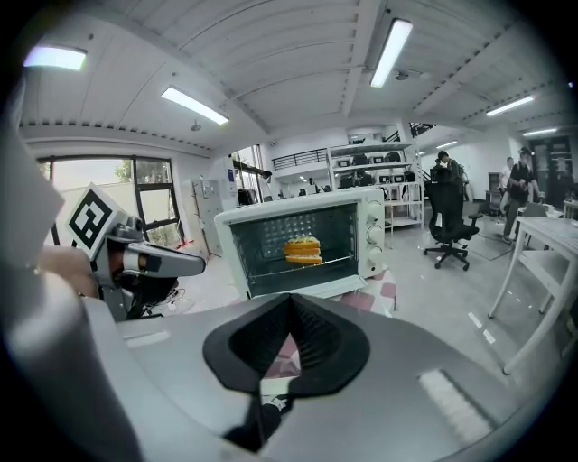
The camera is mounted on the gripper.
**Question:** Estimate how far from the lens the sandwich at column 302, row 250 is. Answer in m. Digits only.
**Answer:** 0.371

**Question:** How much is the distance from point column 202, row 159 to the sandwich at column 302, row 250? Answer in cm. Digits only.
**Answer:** 429.5

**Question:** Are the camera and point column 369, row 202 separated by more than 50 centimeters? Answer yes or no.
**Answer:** no

